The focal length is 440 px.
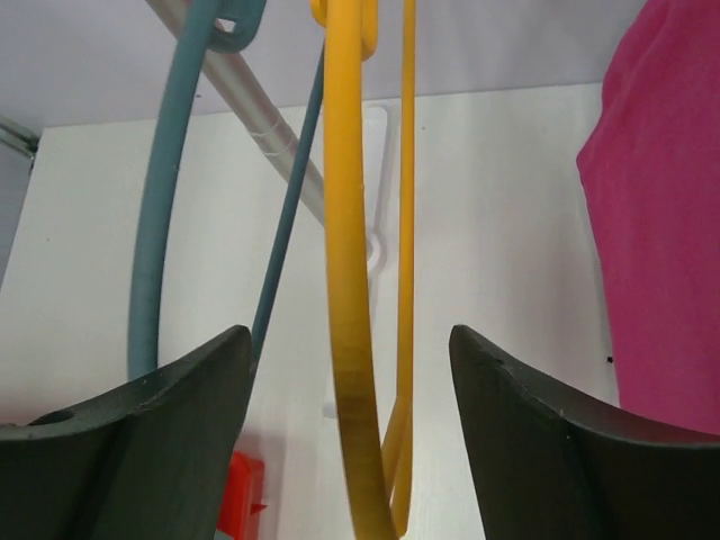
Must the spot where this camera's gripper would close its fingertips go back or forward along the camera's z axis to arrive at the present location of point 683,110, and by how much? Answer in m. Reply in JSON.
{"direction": "forward", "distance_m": 0.090}

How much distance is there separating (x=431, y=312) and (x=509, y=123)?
0.796 feet

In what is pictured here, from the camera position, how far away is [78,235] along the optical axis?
61.0 cm

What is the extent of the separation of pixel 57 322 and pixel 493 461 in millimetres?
644

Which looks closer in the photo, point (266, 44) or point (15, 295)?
point (266, 44)

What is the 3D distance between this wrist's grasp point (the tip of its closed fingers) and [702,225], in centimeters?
20.6

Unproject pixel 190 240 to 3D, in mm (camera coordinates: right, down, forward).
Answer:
(-219, -43, 568)

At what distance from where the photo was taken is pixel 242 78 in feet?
0.697

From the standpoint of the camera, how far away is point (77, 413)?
7.7cm

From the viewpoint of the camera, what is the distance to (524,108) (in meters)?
0.517

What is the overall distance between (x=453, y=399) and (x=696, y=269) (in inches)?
10.45

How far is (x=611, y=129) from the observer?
0.332m

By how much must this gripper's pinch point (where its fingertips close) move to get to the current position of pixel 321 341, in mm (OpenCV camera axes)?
(-40, 56, 347)

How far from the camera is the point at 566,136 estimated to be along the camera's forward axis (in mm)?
497

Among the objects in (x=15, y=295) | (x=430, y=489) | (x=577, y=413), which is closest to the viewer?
(x=577, y=413)

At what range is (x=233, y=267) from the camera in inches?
21.46

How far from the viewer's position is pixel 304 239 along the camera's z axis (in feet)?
1.751

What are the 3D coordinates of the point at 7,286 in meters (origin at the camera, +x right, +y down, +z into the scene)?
(-0.497, 0.018, 0.613)

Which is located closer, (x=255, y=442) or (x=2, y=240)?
(x=255, y=442)

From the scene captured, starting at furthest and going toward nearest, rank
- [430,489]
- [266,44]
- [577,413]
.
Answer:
[266,44]
[430,489]
[577,413]

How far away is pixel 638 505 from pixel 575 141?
20.31 inches

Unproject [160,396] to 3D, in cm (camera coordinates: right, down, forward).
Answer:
(-3.9, 2.4, 8.5)

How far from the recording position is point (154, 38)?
1.572ft

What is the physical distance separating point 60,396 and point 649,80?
68.2 centimetres

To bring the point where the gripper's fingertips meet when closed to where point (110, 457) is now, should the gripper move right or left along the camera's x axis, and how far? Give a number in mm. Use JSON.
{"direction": "left", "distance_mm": 33}

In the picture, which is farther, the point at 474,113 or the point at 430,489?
the point at 474,113

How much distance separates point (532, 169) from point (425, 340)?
228 mm
